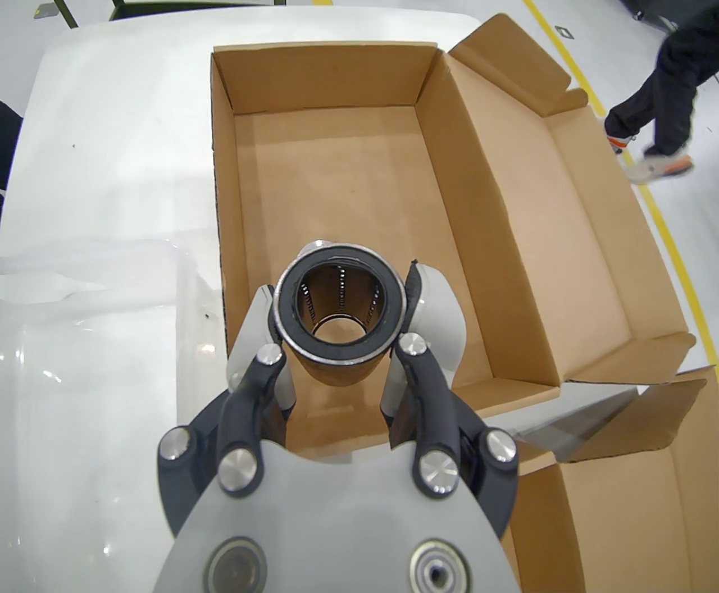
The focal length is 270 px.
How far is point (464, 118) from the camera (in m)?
0.225
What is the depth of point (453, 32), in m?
0.346
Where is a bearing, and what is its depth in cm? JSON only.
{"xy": [337, 355], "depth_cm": 9.6}
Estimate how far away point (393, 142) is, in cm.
28.4
